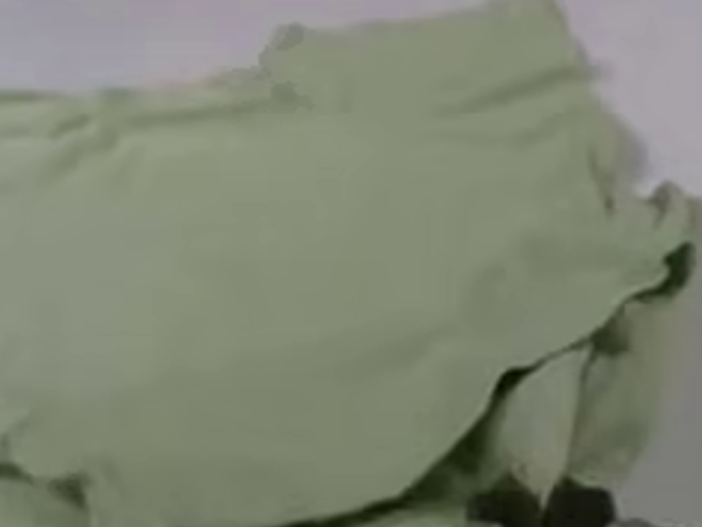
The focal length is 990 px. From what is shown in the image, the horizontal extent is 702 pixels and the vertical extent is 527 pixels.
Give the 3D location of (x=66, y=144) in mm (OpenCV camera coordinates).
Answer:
(-136, -58, 515)

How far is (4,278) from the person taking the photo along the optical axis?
0.435 m

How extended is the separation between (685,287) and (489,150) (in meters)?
0.126

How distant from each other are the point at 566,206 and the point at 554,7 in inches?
8.22

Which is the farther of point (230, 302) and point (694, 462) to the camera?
point (230, 302)

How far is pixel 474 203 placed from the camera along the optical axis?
0.416 metres

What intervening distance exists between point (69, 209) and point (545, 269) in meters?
0.225

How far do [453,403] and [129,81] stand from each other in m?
0.338

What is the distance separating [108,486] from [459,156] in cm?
21.7

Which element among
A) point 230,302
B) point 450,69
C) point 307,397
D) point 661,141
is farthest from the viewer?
point 450,69

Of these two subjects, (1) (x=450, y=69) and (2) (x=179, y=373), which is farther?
(1) (x=450, y=69)

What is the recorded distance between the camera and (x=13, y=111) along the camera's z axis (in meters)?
0.556

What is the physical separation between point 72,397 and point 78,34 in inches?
13.68

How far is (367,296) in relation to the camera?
380 mm

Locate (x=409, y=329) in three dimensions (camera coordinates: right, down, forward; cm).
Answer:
(2.2, 2.4, 35.7)

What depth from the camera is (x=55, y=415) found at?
357 mm

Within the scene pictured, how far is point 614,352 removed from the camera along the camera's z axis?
33.4 centimetres

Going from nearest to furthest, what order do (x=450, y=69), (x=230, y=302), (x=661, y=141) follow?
(x=230, y=302)
(x=661, y=141)
(x=450, y=69)

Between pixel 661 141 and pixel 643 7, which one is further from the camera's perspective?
pixel 643 7

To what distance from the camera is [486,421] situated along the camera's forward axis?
1.014 ft

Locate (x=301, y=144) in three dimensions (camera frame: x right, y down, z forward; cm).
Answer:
(-2.1, -5.7, 48.4)

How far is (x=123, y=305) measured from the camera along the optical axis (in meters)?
0.407

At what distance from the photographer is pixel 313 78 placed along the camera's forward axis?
0.538m
